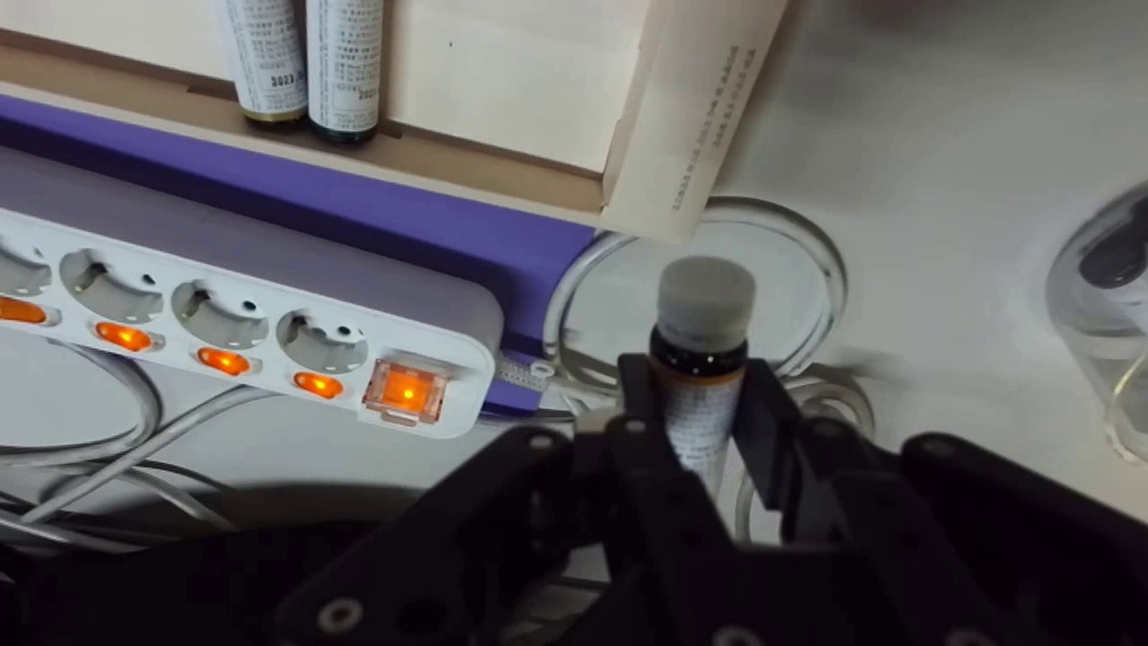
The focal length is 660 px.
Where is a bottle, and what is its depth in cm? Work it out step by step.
Position in the image: (352, 56)
Endpoints: (309, 71), (380, 71)
Span in the image = 380 - 309 = 71 px
Real span: about 2.3 cm
Depth = focal length * real span / span in the image = 660 * 2.3 / 71 = 21.4 cm
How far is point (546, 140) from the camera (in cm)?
26.0
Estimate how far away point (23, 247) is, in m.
0.27
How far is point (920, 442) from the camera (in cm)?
12.3
